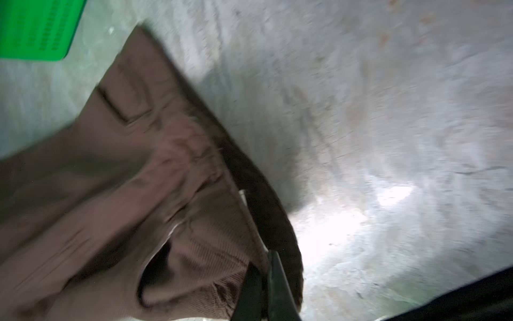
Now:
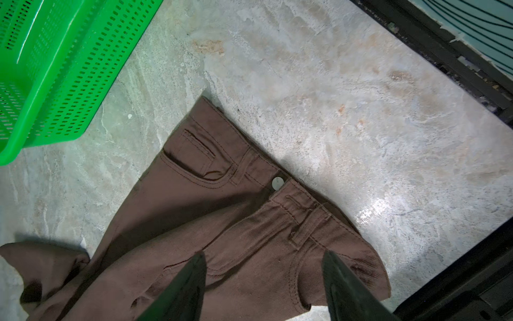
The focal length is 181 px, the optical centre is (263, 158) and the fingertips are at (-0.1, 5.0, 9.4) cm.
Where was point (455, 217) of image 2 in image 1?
out of view
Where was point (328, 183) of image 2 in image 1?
[356, 121]
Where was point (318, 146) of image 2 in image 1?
[348, 64]
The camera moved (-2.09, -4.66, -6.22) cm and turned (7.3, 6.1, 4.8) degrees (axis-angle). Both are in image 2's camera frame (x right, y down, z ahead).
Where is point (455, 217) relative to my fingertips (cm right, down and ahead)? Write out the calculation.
Same point in image 1: out of view, so can't triangulate
Estimated depth ≈ 20.6 cm
Right of the camera ≈ 21.9 cm
Down from the camera ≈ 6.4 cm
Offset = (right, down, depth) - fingertips = (21.9, 6.4, 20.6) - (-0.1, 5.0, 9.4) = (22.0, 1.4, 11.2) cm
Between the fingers? no
